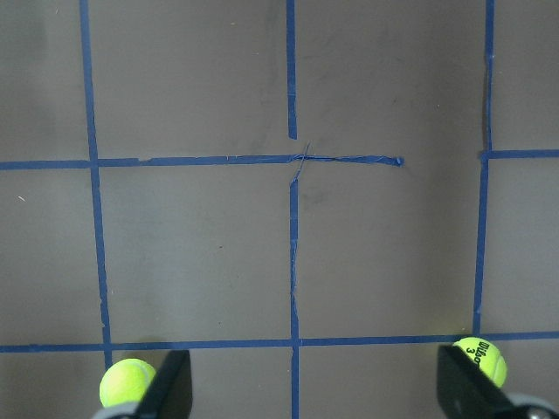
Judging by eye, the point at 346,406 is 54cm from the camera.
From the viewpoint of this photo, the point at 329,319 is 52cm away.
The picture puts the point at 301,85 at a depth of 49cm.
The 3D distance between the point at 301,85 and the point at 346,406 comes to 42cm.
The 3D distance between the point at 217,61 and the point at 409,188 comes to 28cm.
From the lens, the point at 337,217 is about 51cm away.
The point at 322,288 lies at a distance from the point at 337,217 of about 9cm.
The distance between the lens and the point at 409,188 is 50cm.
